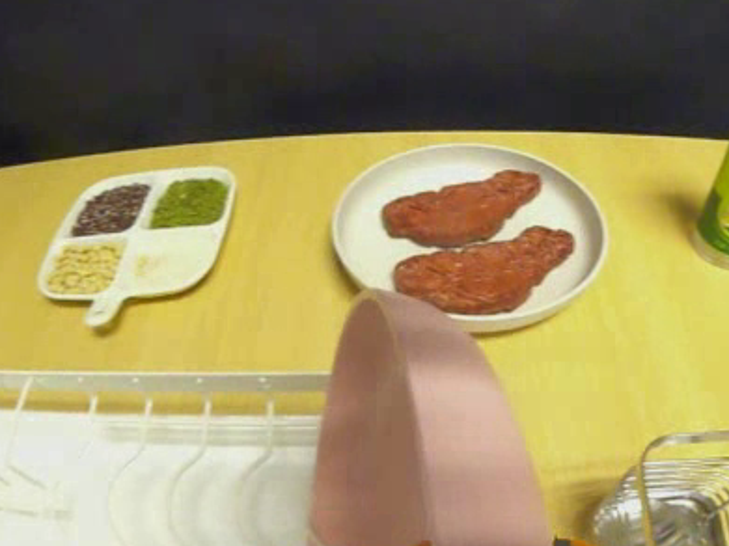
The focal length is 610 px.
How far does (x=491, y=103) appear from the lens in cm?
60.5

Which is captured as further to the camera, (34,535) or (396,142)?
(396,142)

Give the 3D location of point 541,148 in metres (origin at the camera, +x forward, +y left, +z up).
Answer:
(0.519, -0.153, 0.130)

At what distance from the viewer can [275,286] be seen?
1.335 ft

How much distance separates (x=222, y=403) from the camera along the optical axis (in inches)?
13.12

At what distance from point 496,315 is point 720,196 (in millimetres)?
192

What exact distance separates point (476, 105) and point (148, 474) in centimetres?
49.7

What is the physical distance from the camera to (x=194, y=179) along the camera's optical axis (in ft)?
1.581

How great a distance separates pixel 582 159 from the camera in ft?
1.655

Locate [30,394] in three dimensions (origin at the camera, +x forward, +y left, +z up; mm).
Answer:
(349, 222, -82)

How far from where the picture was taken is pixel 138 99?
576 millimetres

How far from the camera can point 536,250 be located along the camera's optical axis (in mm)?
394

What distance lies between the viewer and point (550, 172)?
44.8 centimetres

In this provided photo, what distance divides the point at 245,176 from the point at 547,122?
0.332 meters

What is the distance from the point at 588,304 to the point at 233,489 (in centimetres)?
25.7

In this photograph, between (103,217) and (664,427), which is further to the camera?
(103,217)

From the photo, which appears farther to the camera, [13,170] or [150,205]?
[13,170]

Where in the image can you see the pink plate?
(431, 457)
